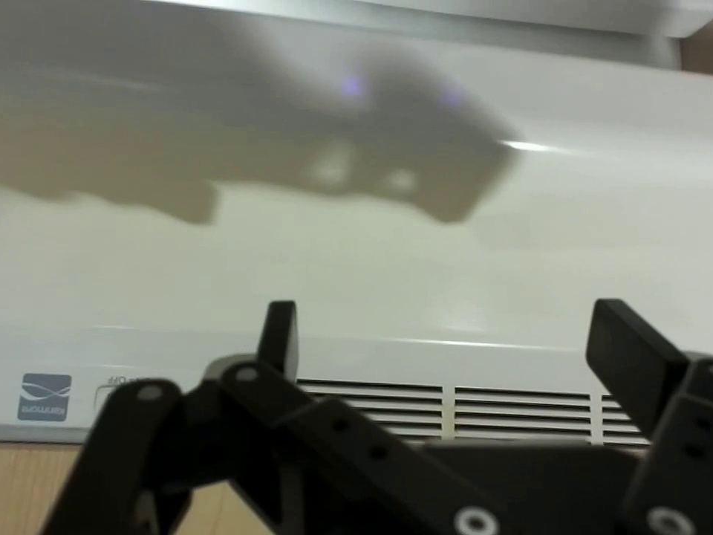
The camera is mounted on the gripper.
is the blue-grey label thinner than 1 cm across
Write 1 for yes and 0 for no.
0
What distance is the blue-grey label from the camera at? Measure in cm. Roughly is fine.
27 cm
